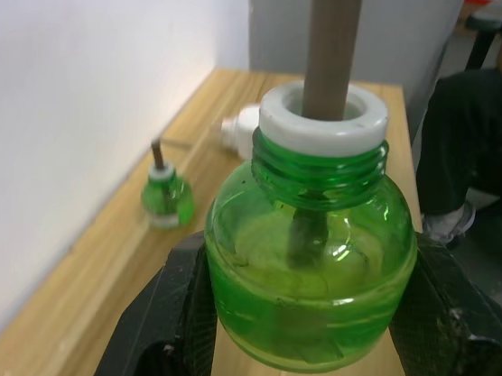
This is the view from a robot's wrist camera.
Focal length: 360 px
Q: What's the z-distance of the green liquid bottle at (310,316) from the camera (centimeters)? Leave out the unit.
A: 6.7
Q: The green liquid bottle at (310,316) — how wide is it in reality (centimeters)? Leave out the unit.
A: 4.1
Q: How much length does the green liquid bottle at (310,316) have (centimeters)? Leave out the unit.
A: 6.1
